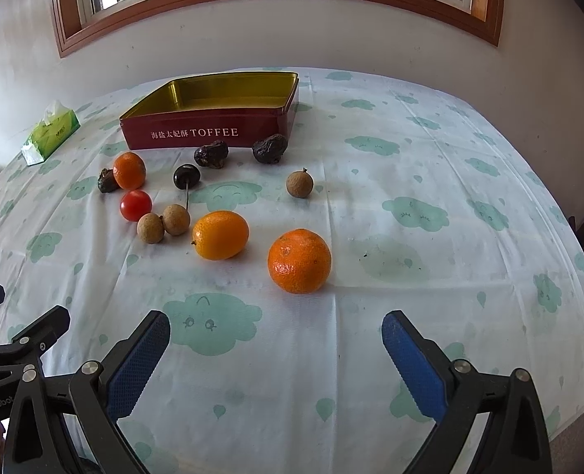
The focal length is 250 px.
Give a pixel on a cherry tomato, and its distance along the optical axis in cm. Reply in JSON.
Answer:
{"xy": [135, 205], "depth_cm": 19.5}

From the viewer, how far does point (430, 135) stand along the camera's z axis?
1.104ft

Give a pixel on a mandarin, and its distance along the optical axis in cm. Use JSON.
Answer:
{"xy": [299, 261], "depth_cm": 14.9}

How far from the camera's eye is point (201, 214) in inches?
8.52

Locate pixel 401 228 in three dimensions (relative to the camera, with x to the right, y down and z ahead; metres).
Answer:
(0.098, -0.008, 0.211)

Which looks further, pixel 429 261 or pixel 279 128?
pixel 279 128

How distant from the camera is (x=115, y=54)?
1.758 ft

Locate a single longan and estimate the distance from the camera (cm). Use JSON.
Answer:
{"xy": [299, 183], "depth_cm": 21.6}

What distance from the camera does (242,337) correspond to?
14.9 centimetres

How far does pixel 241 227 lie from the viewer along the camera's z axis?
17.6cm

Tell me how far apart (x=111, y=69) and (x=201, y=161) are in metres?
0.812

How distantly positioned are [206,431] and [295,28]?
813mm

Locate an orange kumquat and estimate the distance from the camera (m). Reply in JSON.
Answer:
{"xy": [221, 235], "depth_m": 0.166}

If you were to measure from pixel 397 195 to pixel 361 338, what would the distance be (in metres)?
0.151

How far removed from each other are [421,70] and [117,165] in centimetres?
80.9

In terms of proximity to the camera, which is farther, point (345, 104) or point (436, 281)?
point (345, 104)

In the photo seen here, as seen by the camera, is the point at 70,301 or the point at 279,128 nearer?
the point at 70,301

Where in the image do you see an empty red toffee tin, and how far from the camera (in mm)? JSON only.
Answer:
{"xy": [212, 135], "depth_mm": 275}

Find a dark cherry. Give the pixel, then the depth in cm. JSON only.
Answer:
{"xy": [186, 176], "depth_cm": 22.7}

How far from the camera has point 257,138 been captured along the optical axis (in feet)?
0.902

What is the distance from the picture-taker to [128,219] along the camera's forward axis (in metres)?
0.198

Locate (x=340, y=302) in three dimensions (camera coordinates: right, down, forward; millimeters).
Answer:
(33, 44, 166)

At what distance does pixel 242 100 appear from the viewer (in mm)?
385
